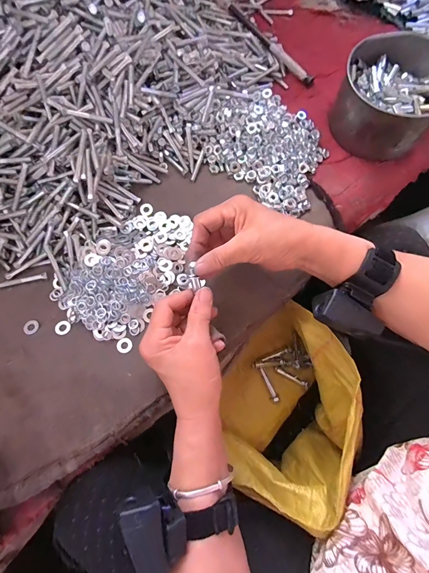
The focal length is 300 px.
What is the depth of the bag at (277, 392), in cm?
41.3
